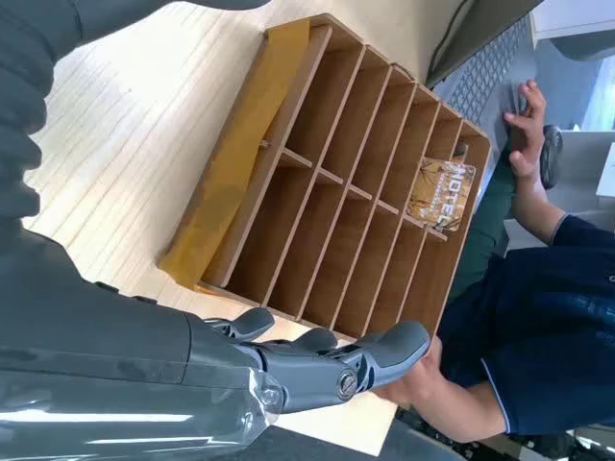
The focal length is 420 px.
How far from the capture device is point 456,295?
34.79 inches

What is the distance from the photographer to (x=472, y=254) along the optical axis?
85.7cm

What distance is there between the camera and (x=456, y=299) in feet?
2.895

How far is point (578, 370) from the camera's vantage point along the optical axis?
627 mm

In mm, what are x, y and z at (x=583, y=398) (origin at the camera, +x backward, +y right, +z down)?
(-614, 423, 257)

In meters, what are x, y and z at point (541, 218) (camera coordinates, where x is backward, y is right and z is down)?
(-0.825, 0.476, -0.024)

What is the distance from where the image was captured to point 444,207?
1.028ft

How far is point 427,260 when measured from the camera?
0.334 meters

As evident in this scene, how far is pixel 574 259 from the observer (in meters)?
0.761

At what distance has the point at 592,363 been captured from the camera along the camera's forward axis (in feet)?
2.059

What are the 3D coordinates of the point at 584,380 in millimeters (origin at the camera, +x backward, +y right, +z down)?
(-618, 427, 232)

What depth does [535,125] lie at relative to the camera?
72.4cm

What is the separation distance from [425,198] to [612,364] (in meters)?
0.538
